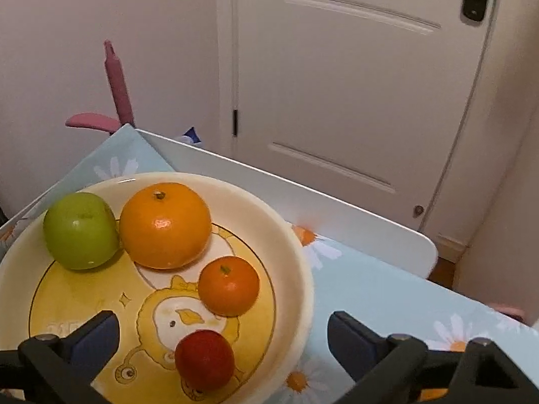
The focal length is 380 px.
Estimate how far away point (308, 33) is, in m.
1.005
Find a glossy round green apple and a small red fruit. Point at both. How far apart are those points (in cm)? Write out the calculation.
Glossy round green apple: pixel (80, 230), depth ~ 22.7 cm
Small red fruit: pixel (203, 355), depth ~ 18.5 cm
Difference in the image plane ~ 10.2 cm
Depth difference = 22.7 - 18.5 = 4.2 cm
Total distance = sqrt(difference in the image plane**2 + depth difference**2) = sqrt(10.2**2 + 4.2**2) = 11.0 cm
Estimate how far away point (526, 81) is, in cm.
69.6
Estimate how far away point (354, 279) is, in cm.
25.3
